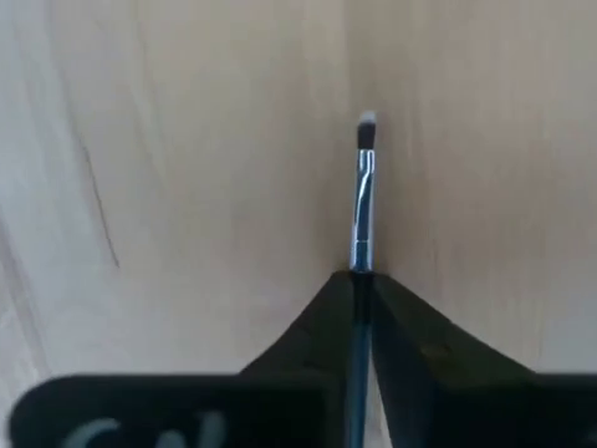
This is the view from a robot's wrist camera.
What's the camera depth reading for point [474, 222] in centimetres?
around 8.3 cm

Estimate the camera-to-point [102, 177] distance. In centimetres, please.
around 8.5 cm

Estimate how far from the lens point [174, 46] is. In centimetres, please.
around 7.7 cm

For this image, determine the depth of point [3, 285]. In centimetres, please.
around 9.4 cm

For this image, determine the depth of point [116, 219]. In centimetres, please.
around 8.8 cm

